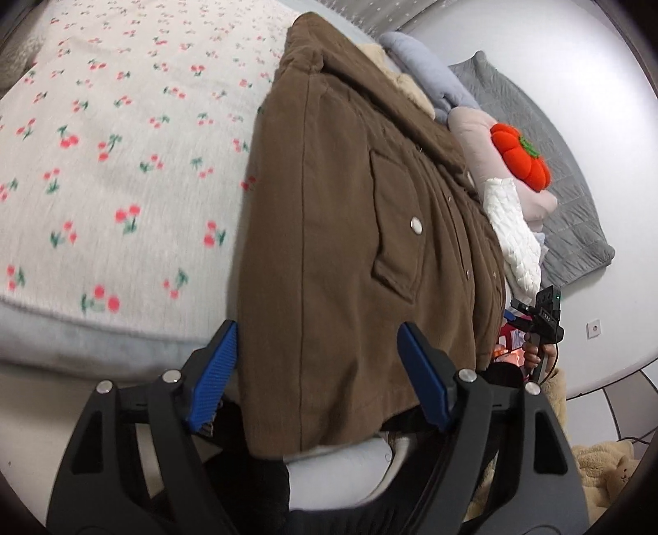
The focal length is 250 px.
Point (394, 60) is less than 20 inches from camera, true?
no
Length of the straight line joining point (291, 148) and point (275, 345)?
4.4 inches
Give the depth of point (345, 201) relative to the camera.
6.3 inches
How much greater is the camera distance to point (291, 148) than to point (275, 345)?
1.4 inches
